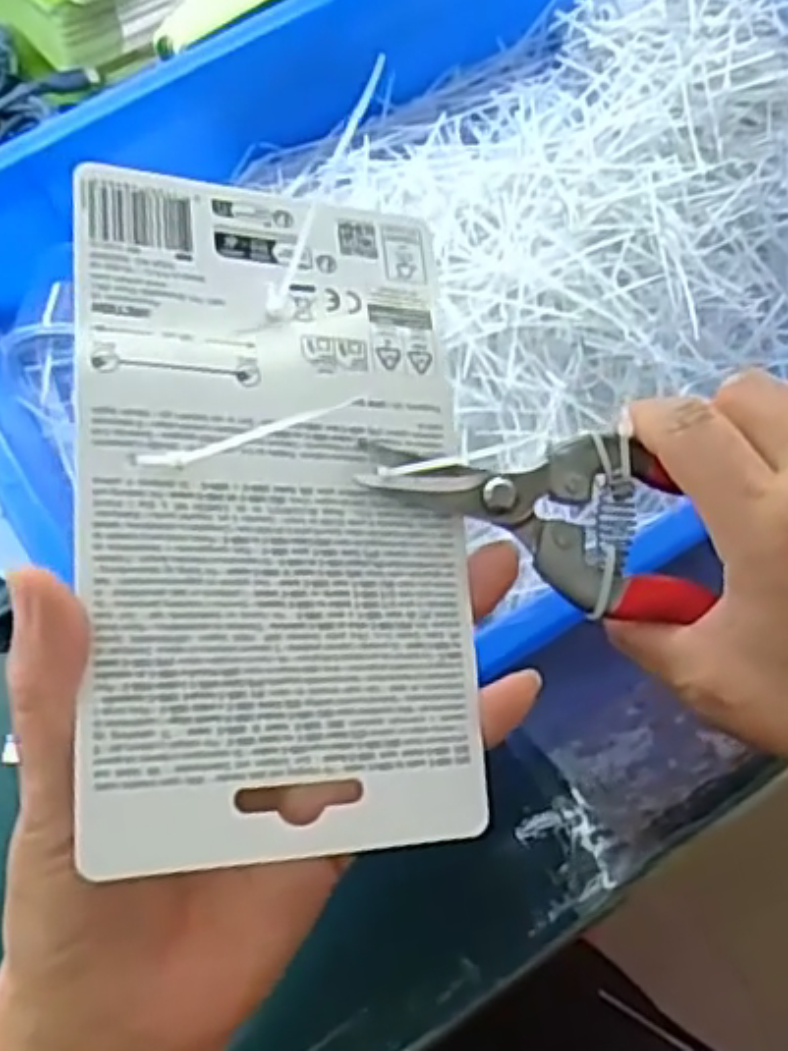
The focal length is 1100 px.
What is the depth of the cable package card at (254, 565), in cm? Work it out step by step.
Edge pixels: (236, 186), (281, 863)
Real span ≈ 17.4 cm
Span in the image = √((281 − 236)² + (863 − 186)²) = 678 px
Distance from the camera = focal length × real span / span in the image = 1100 × 17.4 / 678 = 28.2 cm
